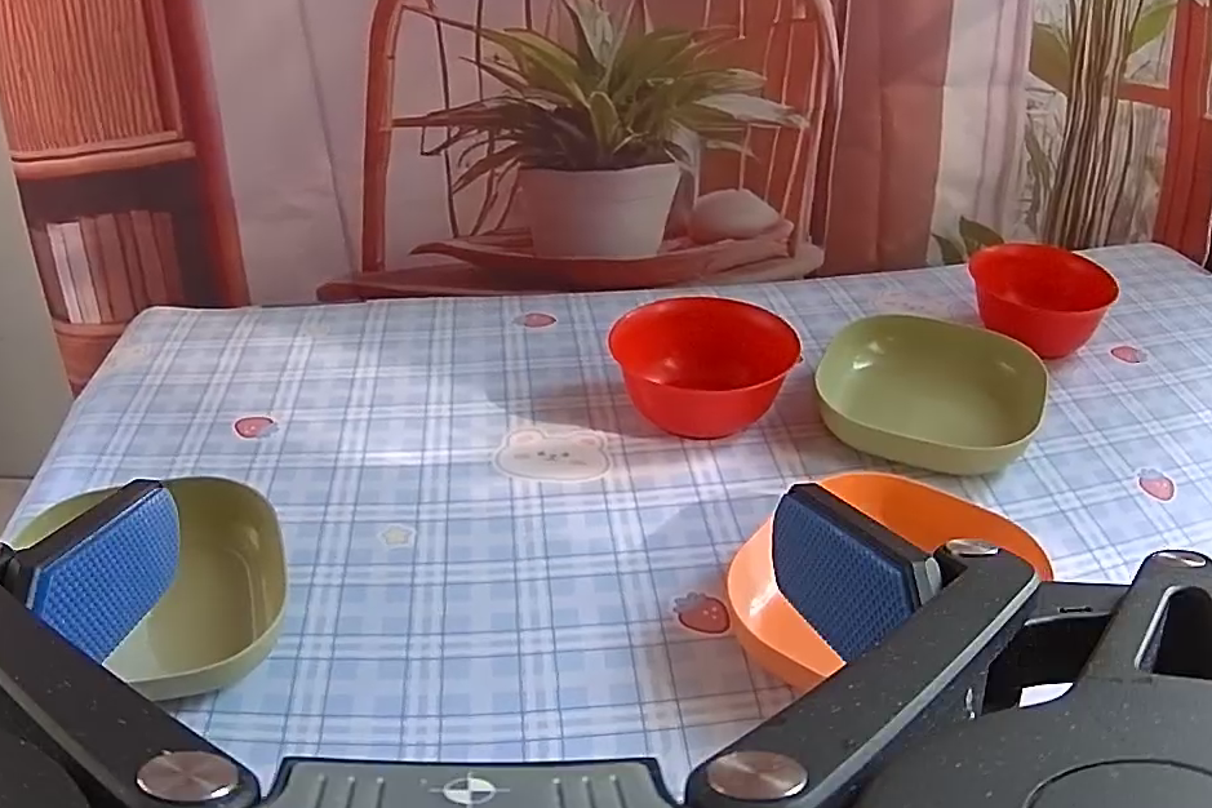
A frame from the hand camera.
**What sign is the orange plate at column 915, row 510's horizontal offset from centre if leftward counts as positive, positive or negative?**
negative

**Should the operator aim the camera further right or left to frame the orange plate at column 915, row 510 in the middle?**
right

